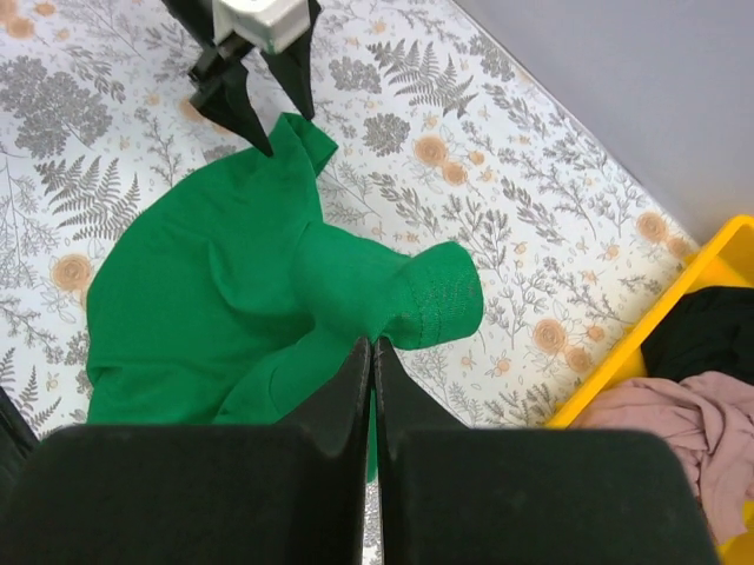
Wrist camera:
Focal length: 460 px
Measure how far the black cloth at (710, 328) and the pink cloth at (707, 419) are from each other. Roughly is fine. 11 centimeters
